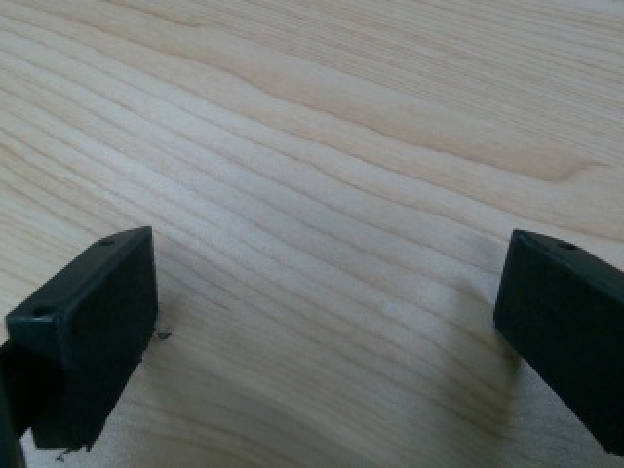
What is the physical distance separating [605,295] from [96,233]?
11.1cm

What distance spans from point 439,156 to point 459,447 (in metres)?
0.076

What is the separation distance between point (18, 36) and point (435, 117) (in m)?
0.147

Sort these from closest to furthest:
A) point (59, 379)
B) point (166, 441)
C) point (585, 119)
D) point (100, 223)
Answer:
point (59, 379), point (166, 441), point (100, 223), point (585, 119)

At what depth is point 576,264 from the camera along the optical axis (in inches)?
2.93

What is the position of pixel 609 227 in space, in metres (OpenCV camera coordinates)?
(0.080, -0.002, 0.119)

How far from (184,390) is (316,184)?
0.064 m

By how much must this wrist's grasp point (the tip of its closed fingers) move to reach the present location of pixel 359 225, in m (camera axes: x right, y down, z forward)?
(0.011, -0.009, 0.002)

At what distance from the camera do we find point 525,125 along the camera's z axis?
133mm

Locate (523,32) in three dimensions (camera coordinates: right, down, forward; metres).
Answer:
(0.074, -0.071, 0.153)

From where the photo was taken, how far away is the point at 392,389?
9.7 cm

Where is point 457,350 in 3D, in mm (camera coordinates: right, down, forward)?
(34, 27, 102)

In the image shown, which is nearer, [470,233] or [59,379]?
[59,379]

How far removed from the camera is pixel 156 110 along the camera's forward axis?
0.130 m

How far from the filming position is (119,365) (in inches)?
2.89

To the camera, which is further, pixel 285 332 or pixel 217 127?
pixel 217 127

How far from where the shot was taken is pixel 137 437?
0.089 m

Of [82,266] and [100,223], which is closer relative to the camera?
[82,266]

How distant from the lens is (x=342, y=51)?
145 mm

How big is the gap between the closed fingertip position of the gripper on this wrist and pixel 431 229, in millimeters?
32

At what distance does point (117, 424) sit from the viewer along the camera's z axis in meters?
0.090

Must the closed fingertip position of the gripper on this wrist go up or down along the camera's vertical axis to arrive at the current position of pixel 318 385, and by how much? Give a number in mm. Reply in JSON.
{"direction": "down", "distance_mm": 28}

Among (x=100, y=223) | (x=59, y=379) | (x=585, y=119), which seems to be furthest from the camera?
(x=585, y=119)

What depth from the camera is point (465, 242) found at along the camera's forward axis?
114 millimetres

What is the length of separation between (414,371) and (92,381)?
68 millimetres

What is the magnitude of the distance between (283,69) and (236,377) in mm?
98

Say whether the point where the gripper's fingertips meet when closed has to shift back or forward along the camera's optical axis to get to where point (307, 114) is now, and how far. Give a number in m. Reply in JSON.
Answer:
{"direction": "forward", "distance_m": 0.019}
